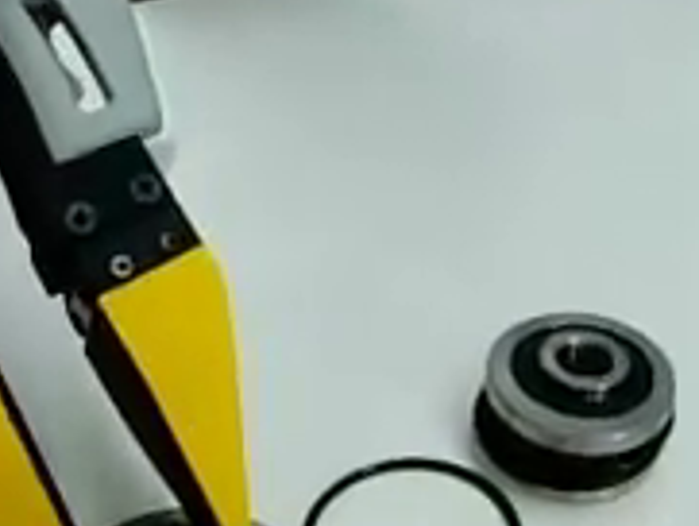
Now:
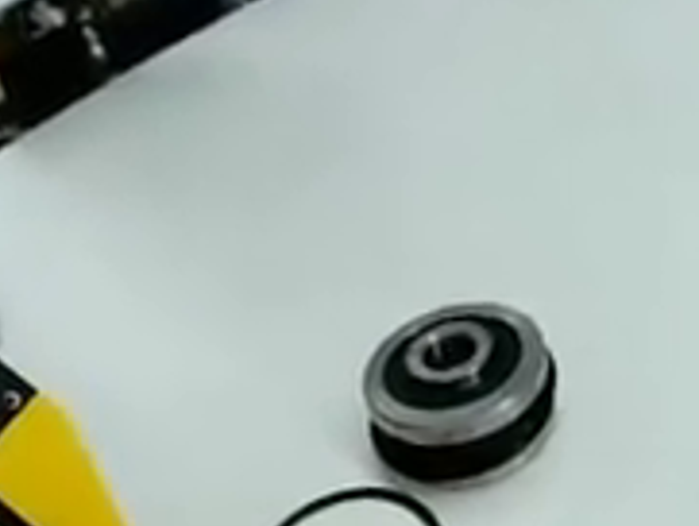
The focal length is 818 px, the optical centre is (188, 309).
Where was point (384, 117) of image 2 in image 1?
[536, 107]
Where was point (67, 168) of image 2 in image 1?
[213, 43]
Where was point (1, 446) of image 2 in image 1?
[144, 286]
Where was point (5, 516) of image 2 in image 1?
[116, 360]
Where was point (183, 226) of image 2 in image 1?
[309, 138]
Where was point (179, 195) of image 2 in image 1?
[310, 107]
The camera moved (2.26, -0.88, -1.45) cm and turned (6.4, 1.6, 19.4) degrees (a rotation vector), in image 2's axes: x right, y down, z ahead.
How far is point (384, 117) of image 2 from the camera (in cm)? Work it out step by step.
Same point in image 1: (536, 107)
Lens distortion: too large to triangulate
Depth by eye ≈ 35.3 cm
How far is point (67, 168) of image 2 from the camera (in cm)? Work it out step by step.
Same point in image 1: (213, 43)
Lens distortion: too large to triangulate
Depth by eye ≈ 50.3 cm
